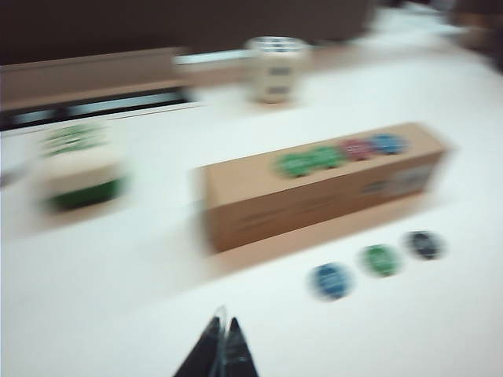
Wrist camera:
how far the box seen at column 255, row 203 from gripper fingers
approximately 256 mm

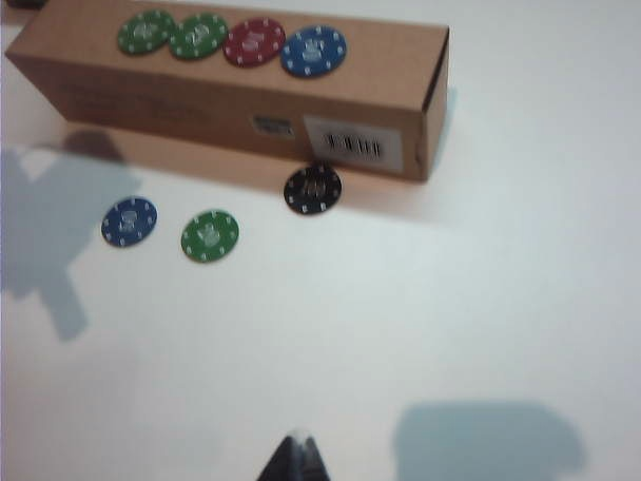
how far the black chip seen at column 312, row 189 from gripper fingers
approximately 236 mm

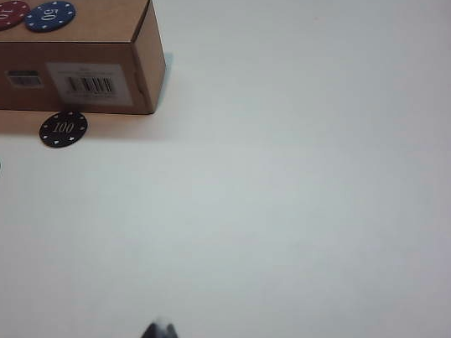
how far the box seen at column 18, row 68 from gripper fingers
approximately 268 mm

